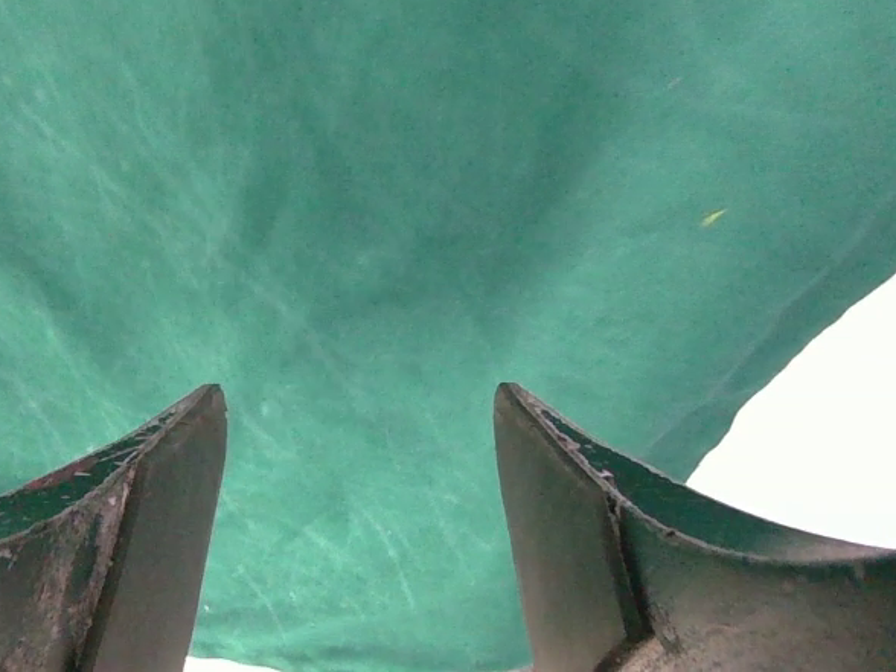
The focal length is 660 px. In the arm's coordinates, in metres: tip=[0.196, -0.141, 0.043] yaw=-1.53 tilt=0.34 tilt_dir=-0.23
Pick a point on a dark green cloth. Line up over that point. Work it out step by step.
Dark green cloth: pixel (360, 177)
Where the gripper would land: (350, 329)
Offset right in the picture ~ 0.003 m
Offset up in the picture ~ 0.042 m
Picture right, in the arm's axes = (cos(yaw), sin(yaw)) = (cos(-1.53), sin(-1.53)) = (0.041, -0.999)
Picture up, in the arm's axes = (-sin(yaw), cos(yaw)) = (0.999, 0.041)
Move = offset right * picture right + offset up * picture up = 0.003 * (0.041, -0.999) + 0.042 * (0.999, 0.041) = (0.042, -0.001) m
Goal = tip + move = (0.196, -0.141) + (0.042, -0.001) = (0.238, -0.142) m
Length of the move = sqrt(0.042**2 + (-0.001)**2) = 0.042 m
Already lined up (within 0.02 m)? 0.042 >= 0.02, so no
